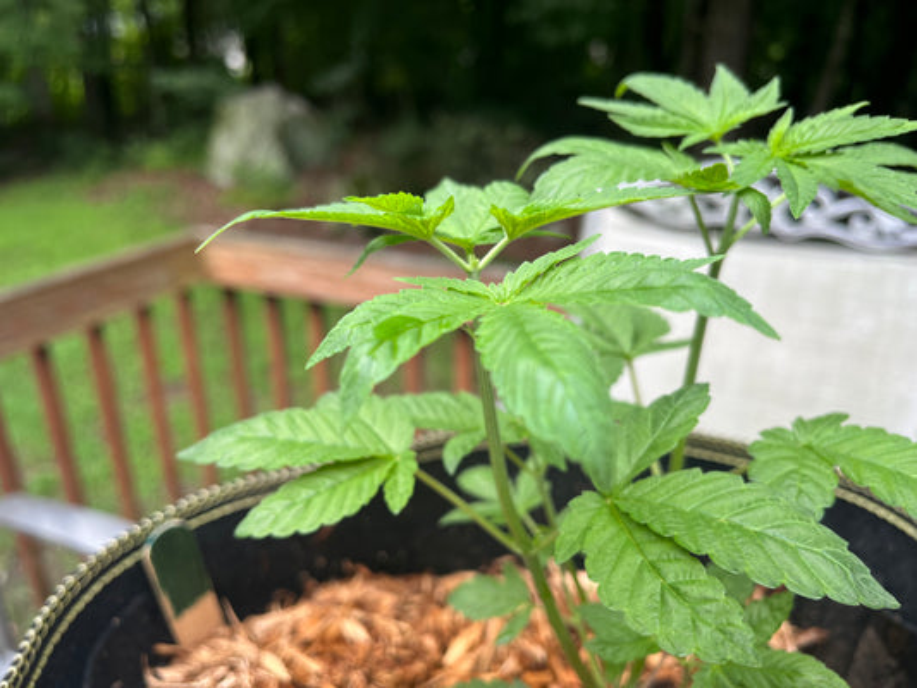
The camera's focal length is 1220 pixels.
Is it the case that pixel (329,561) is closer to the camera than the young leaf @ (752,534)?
No.

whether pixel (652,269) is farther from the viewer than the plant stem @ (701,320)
No.

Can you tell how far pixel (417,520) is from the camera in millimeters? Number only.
525

